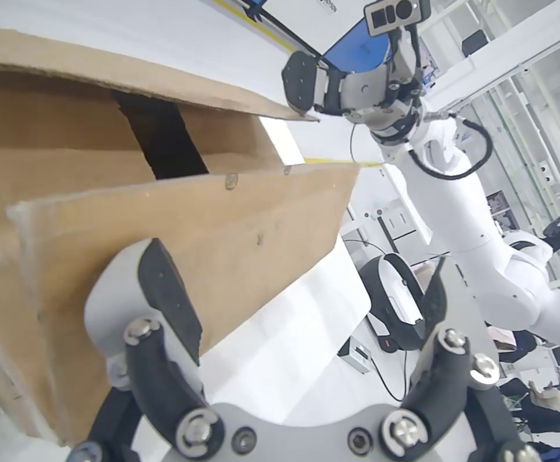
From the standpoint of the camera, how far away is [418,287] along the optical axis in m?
1.975

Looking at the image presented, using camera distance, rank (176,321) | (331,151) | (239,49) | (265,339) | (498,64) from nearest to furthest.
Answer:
(176,321) < (265,339) < (239,49) < (331,151) < (498,64)

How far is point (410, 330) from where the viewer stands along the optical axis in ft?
5.669

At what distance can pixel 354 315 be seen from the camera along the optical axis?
26.42 inches

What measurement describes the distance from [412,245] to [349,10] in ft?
9.022

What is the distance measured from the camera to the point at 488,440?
2.33 inches

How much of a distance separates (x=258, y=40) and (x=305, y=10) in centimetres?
78.0

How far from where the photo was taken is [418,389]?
0.221 feet

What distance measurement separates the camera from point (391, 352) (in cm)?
191.4

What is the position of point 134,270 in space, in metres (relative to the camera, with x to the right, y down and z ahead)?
(-0.046, 0.013, 0.090)

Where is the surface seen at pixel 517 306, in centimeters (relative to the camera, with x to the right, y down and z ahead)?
(38.1, 12.2, 39.7)

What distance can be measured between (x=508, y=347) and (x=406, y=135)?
271.6 cm

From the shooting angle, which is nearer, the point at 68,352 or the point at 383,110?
the point at 68,352

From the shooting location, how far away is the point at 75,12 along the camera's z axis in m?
1.265

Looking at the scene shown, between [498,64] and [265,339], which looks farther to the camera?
[498,64]

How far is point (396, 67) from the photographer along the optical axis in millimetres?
245

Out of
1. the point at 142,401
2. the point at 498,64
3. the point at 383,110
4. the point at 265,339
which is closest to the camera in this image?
the point at 142,401

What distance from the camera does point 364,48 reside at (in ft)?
12.330

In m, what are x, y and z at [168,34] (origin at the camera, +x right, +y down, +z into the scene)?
(-0.658, -1.157, 1.686)

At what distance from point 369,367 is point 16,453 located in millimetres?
1786

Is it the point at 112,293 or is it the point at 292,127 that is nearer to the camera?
the point at 112,293

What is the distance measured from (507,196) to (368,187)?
3.714 m

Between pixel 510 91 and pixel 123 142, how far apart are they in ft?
23.164
